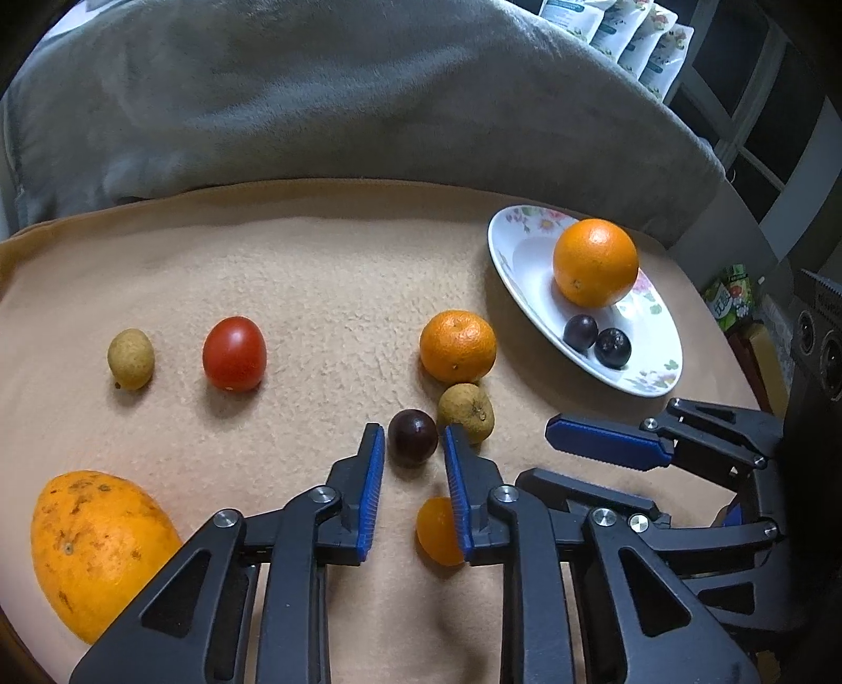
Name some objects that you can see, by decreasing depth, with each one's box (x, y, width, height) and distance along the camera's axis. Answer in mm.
white floral plate: [488, 206, 195, 191], 226 mm
dark purple grape: [594, 328, 38, 41], 183 mm
dark purple grape: [563, 314, 36, 40], 182 mm
small orange fruit: [553, 219, 86, 89], 178 mm
small orange fruit: [419, 310, 78, 74], 141 mm
dark purple grape: [388, 409, 50, 58], 124 mm
red tomato: [203, 316, 64, 76], 118 mm
small orange fruit: [416, 497, 48, 70], 104 mm

